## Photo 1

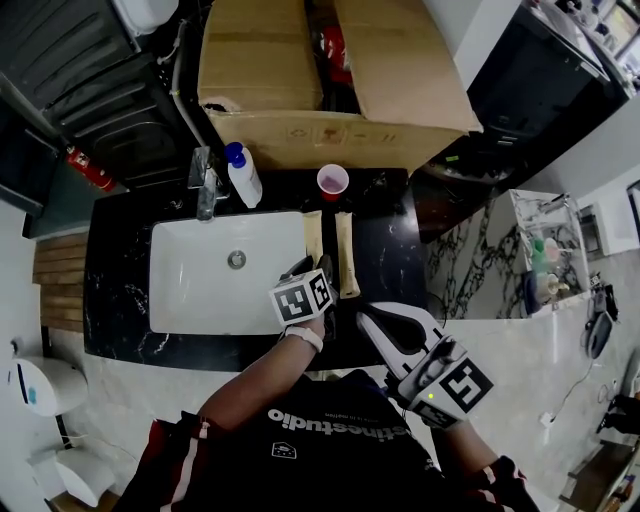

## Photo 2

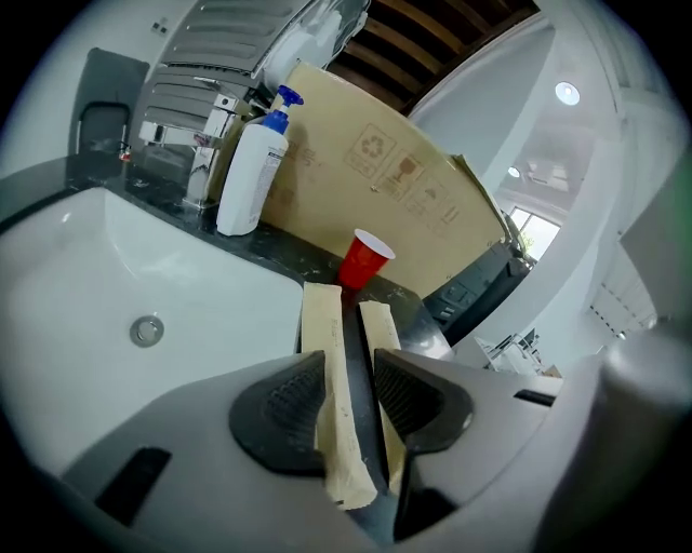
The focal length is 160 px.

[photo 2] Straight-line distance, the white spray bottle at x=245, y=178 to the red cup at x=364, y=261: 0.195 m.
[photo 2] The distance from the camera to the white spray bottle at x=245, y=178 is 0.170 m.
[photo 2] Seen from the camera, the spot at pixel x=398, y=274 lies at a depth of 0.361 m.
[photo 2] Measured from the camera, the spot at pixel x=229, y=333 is 0.112 m away.
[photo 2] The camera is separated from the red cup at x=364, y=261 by 0.232 m.
